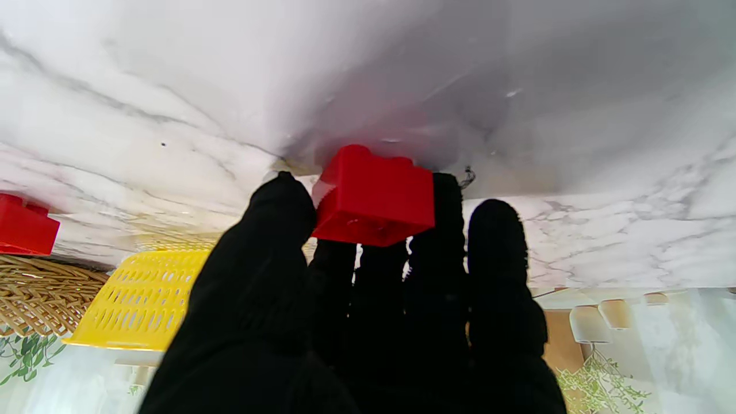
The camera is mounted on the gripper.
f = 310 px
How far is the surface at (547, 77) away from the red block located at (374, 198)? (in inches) 2.0in
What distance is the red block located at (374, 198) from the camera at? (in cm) 9.1cm
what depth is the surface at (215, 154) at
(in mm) 104mm
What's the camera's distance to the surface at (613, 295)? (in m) 0.670m
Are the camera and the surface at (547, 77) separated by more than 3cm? yes
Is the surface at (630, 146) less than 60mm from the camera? no
